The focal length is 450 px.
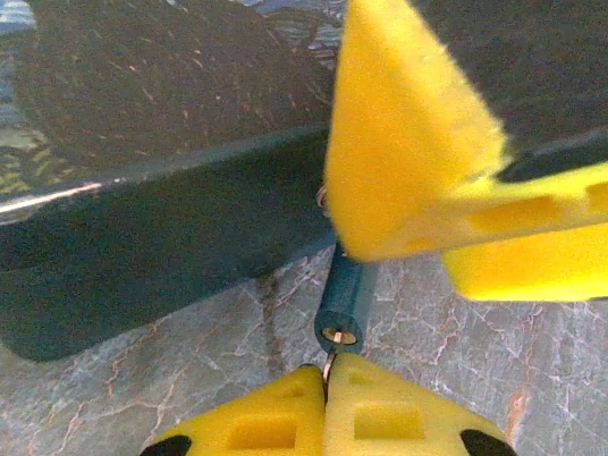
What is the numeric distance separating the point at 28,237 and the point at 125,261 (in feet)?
0.08

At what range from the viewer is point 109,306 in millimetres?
99

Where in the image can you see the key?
(334, 366)

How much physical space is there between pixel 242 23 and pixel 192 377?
90mm

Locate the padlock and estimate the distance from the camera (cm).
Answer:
(342, 304), 8.9 cm

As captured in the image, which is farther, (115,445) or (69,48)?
(115,445)

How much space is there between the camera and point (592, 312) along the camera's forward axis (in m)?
0.18

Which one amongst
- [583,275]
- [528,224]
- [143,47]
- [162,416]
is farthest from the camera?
[162,416]

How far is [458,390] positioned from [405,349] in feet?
0.07

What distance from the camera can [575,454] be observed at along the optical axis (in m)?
0.15

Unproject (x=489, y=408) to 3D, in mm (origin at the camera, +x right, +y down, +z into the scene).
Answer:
(62, 60, 146)

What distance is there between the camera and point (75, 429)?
0.355 ft

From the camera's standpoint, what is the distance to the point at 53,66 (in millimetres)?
67

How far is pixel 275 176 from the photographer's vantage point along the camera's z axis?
84 millimetres

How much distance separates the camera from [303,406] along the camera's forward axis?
7.4 centimetres

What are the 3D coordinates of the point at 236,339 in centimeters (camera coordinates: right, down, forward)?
(-1.9, 3.2, 13.1)

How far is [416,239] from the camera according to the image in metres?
0.06

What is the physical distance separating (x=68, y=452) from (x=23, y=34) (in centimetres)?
9.0

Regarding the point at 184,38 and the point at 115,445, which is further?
the point at 115,445
